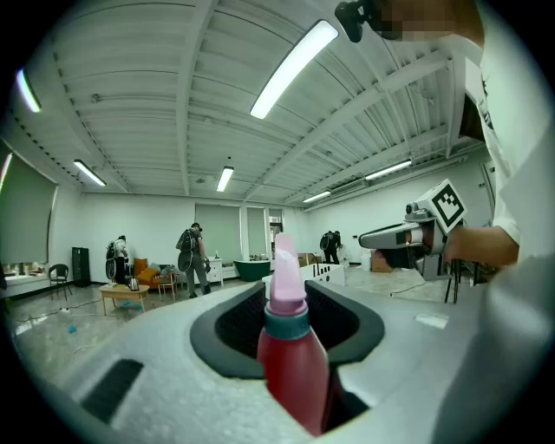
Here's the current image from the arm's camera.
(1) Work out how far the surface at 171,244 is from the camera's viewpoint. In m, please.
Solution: The depth is 3.186 meters.
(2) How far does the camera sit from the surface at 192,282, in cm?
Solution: About 227.6 centimeters from the camera.
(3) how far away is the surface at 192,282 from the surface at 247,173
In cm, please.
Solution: Approximately 279.0 centimeters.
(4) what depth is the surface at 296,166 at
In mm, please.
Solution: Approximately 3045 millimeters.
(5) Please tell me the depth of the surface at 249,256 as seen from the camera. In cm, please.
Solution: About 448.6 centimeters from the camera.
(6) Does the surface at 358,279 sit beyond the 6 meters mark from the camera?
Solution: no
